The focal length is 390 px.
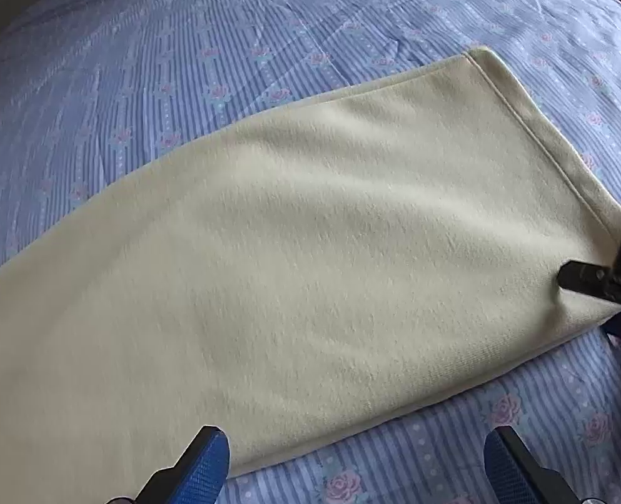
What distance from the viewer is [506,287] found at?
20.0 cm

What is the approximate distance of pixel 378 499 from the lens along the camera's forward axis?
0.547 ft

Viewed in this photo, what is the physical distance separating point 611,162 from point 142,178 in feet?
1.253

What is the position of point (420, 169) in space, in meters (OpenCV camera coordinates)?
(0.073, -0.059, 0.253)

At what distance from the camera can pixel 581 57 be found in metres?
0.307

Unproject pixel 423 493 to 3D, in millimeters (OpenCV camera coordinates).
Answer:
(57, 124, 163)

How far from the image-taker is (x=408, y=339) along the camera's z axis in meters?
0.203

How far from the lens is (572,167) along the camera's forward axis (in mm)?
225

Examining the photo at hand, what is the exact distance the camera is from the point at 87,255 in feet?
0.910

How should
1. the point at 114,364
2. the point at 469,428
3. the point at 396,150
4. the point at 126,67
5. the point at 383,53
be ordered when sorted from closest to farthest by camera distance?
the point at 469,428 < the point at 114,364 < the point at 396,150 < the point at 383,53 < the point at 126,67

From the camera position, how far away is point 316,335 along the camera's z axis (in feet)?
0.708

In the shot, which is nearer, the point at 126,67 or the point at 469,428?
the point at 469,428

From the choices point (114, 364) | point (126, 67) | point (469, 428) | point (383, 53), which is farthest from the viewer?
point (126, 67)

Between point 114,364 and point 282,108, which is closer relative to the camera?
point 114,364

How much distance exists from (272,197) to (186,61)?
0.253m

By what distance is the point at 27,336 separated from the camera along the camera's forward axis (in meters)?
0.261

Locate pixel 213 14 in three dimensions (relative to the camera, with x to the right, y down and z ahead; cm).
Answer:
(-14.2, -33.9, 45.2)

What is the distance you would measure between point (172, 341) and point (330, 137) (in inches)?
7.15

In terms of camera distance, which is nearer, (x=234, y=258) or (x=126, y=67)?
(x=234, y=258)

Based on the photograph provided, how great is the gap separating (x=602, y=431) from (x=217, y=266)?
260 millimetres

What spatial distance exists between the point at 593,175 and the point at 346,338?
0.211 metres

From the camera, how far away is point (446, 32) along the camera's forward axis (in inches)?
13.49

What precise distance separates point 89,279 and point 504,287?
29.3 centimetres
